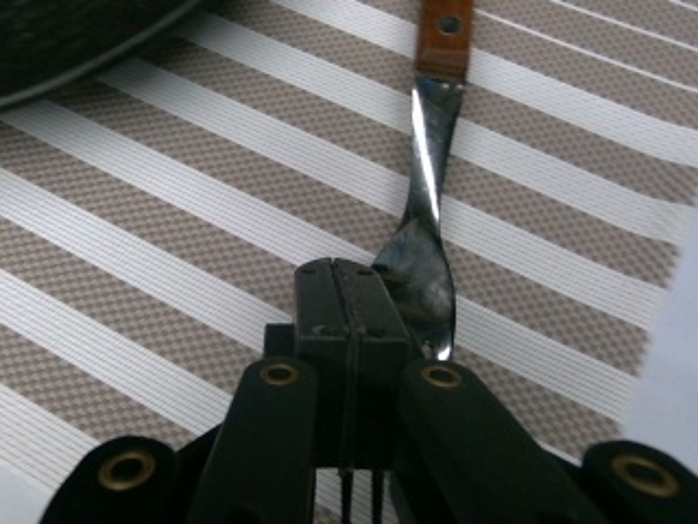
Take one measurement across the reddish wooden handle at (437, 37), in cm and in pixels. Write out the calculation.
Real size ≈ 1.3 cm
Edge pixels: (419, 36), (469, 41)
Size in the image = √((469 − 419)² + (41 − 36)²) = 50 px
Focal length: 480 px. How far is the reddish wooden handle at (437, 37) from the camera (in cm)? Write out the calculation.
Distance from the camera = focal length × real size / size in the image = 480 × 1.3 / 50 = 12.5 cm
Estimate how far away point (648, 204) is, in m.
0.118
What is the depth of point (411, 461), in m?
0.062
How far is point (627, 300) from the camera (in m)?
0.112
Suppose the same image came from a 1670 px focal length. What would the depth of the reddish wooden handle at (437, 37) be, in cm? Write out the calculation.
Distance from the camera = focal length × real size / size in the image = 1670 × 1.3 / 50 = 43.4 cm
